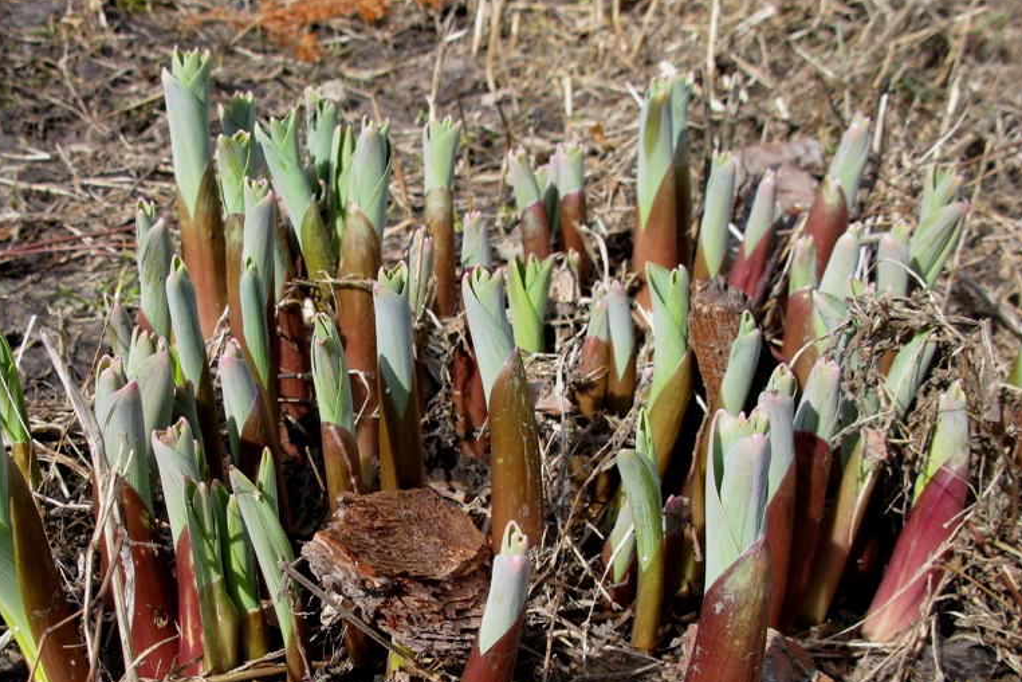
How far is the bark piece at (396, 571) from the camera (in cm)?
43.3
